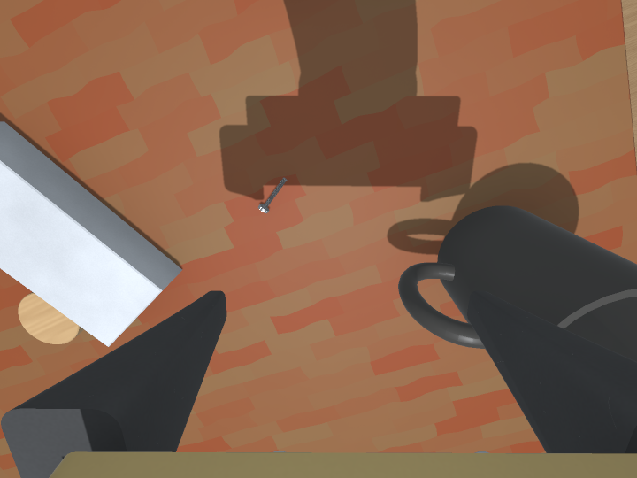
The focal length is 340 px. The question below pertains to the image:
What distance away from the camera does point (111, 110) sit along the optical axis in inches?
8.16

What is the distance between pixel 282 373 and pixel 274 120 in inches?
7.32

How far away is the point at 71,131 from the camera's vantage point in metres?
0.212

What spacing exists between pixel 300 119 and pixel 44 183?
0.154 meters

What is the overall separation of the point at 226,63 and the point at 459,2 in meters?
0.131

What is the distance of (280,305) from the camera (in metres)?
0.249

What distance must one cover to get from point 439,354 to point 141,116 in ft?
0.851

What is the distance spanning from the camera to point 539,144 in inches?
8.10

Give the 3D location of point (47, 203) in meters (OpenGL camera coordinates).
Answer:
(-0.153, 0.020, -0.194)

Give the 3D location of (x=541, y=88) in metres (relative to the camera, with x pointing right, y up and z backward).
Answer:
(0.127, 0.085, -0.196)

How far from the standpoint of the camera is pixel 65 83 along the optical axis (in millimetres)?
203

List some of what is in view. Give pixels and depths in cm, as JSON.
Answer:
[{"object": "box", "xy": [72, 244], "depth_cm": 20.3}, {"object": "bolt", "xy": [272, 196], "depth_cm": 21.7}, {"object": "mug", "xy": [528, 279], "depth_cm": 14.4}, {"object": "cylinder", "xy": [46, 321], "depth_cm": 23.4}]

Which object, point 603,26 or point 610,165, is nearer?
point 603,26

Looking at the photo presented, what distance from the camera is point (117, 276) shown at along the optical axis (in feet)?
0.685

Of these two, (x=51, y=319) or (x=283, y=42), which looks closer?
(x=283, y=42)

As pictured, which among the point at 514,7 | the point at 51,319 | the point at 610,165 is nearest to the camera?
the point at 514,7

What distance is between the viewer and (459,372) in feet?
0.862

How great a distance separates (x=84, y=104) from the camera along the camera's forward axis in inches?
8.13
